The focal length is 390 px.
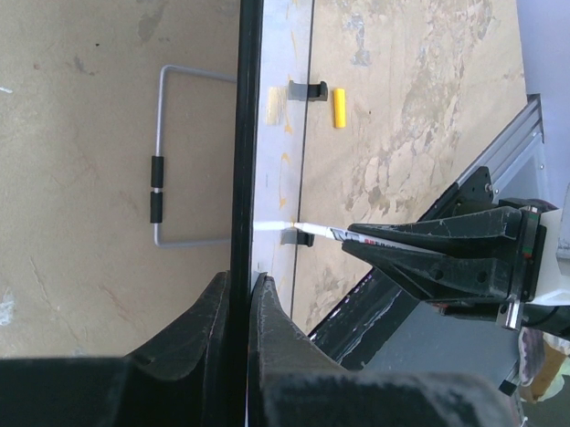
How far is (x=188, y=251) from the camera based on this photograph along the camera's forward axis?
1.180 ft

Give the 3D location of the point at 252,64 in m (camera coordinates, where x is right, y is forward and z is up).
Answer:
(-0.009, 0.102, 0.039)

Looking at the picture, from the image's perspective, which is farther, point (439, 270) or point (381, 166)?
point (381, 166)

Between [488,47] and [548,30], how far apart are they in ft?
0.410

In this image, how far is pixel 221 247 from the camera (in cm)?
38.0

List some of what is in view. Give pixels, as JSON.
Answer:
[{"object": "pen", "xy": [318, 231]}, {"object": "wire stand", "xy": [158, 151]}]

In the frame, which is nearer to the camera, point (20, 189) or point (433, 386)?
point (433, 386)

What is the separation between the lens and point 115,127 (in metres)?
0.302

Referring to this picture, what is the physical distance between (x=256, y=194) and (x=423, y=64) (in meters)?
0.488

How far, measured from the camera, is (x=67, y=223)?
29.2 cm

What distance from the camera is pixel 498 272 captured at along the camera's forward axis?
243mm

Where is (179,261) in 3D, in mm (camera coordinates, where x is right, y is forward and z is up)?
(-97, 355, -44)

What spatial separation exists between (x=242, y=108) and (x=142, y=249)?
0.260 m

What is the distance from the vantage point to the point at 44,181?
0.278 m

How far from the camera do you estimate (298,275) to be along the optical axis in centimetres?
45.2

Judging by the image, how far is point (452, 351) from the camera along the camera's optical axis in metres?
0.698

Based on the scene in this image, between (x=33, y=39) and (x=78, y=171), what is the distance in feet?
0.309

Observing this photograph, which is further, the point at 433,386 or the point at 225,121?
the point at 225,121
